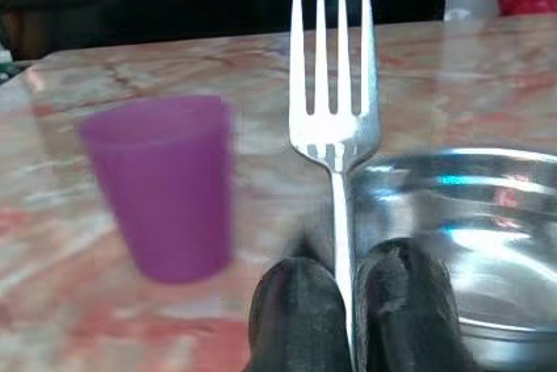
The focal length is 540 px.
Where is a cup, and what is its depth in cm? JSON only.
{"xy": [162, 183], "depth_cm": 22.9}
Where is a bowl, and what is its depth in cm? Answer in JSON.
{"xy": [528, 260], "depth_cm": 24.1}
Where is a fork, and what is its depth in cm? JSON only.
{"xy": [335, 137], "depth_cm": 13.7}
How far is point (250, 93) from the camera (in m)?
0.59
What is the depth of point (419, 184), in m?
0.25
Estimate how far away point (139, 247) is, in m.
0.26
